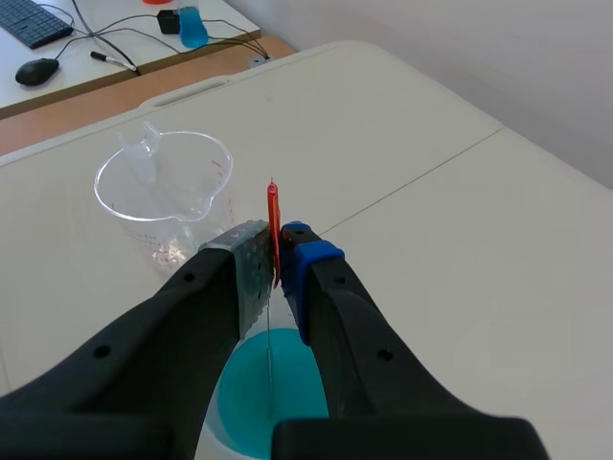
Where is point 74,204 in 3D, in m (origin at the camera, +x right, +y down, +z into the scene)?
(-0.228, -0.022, 0.356)

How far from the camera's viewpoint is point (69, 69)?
0.862 metres

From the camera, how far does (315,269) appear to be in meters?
0.096

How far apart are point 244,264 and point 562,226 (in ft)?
1.194

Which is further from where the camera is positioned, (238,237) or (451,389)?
(451,389)

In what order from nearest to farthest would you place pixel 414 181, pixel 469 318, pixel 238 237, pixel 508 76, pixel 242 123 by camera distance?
pixel 238 237
pixel 469 318
pixel 414 181
pixel 242 123
pixel 508 76

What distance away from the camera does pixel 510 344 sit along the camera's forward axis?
290 millimetres

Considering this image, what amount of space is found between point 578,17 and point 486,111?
179mm

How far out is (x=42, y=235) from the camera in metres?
0.335

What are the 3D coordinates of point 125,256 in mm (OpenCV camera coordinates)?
(-162, 25, 325)

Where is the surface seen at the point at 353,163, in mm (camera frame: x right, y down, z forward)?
(45, -69, 405)

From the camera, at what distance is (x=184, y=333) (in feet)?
0.259

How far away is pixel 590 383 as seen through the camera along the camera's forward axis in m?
0.274

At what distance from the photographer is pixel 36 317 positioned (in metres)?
0.290

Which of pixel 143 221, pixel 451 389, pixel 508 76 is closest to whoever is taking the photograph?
pixel 143 221

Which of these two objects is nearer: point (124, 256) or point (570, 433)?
point (570, 433)

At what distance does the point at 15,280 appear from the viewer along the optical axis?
307mm

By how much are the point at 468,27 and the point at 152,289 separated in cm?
58.8

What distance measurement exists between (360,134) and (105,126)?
28.9cm

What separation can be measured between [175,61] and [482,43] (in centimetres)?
70.2

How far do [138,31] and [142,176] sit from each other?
88.9cm

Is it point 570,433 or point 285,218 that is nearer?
point 570,433

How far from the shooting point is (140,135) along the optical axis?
414 millimetres
